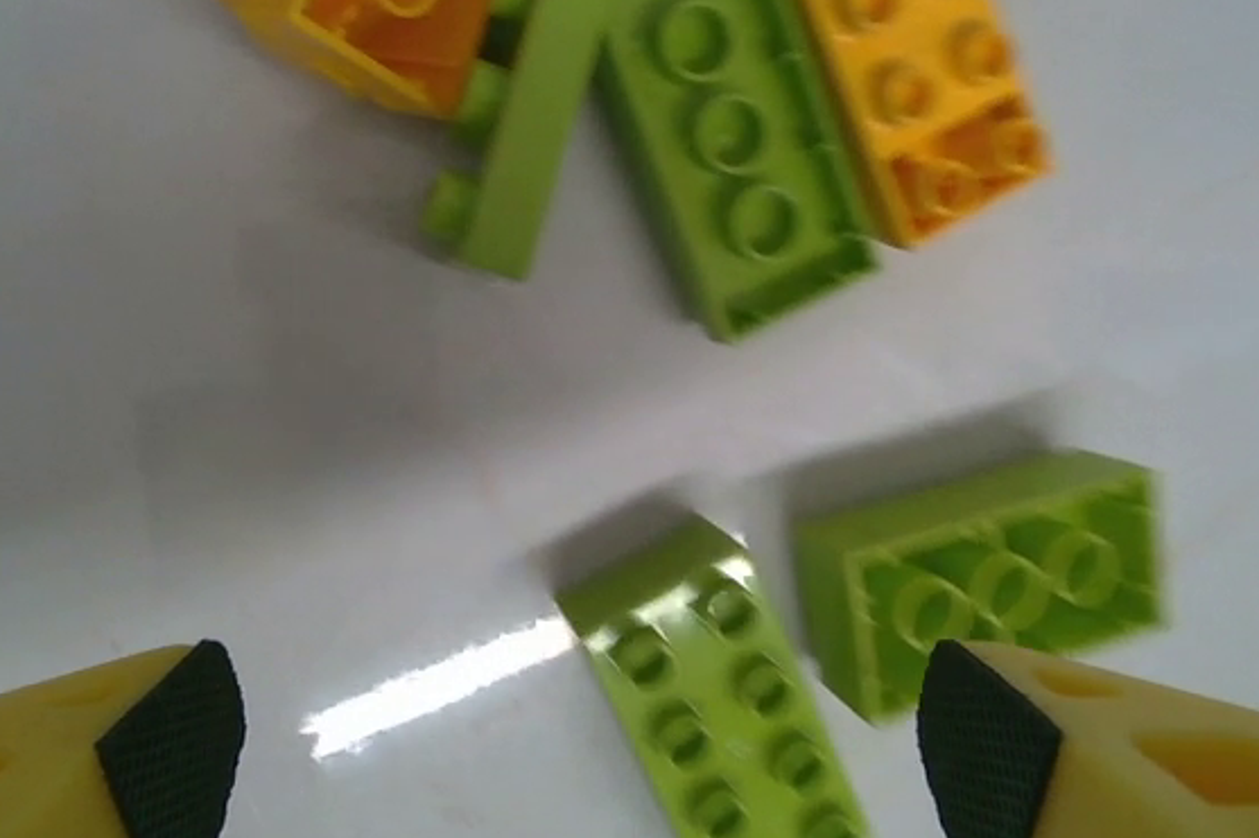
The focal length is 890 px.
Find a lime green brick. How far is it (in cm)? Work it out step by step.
Location: (733, 710)
Endpoints: (637, 757), (800, 673)
Apparent size = √((800 − 637)² + (757 − 673)²) = 183 px
Physical size ≈ 3.1 cm
Distance from the camera = focal length × physical size / apparent size = 890 × 3.1 / 183 = 15.1 cm
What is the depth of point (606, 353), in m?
0.157
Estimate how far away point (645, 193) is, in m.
0.153
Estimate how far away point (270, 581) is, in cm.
14.8
